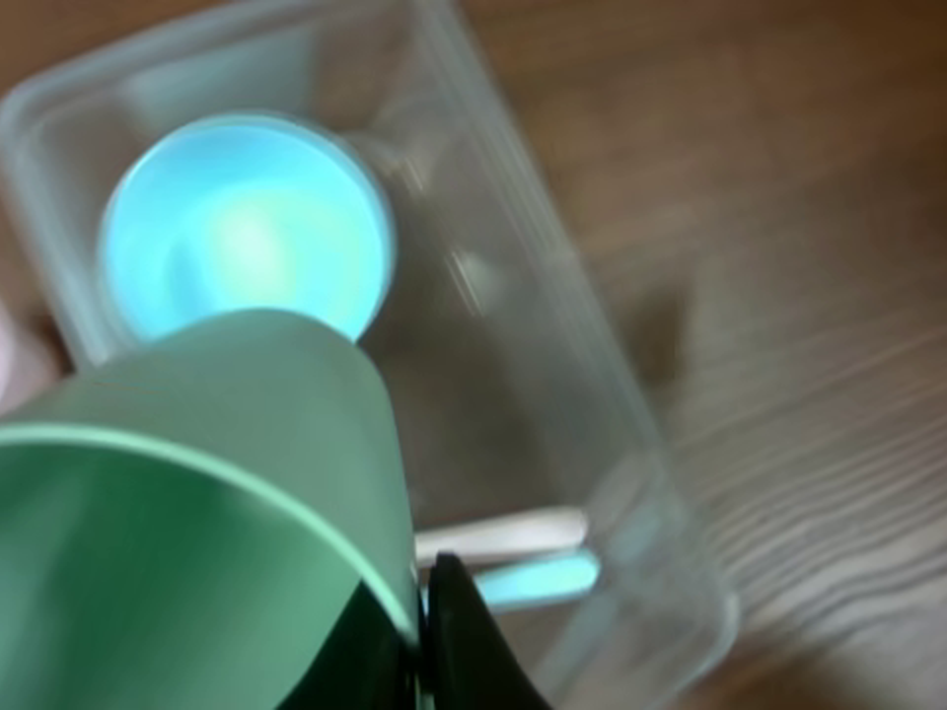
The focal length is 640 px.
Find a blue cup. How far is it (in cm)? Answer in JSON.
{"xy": [249, 215], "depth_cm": 31.9}
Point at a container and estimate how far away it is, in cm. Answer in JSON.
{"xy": [525, 423], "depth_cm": 35.3}
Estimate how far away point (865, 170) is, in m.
0.412
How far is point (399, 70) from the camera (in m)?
0.368
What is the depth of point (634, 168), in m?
0.384
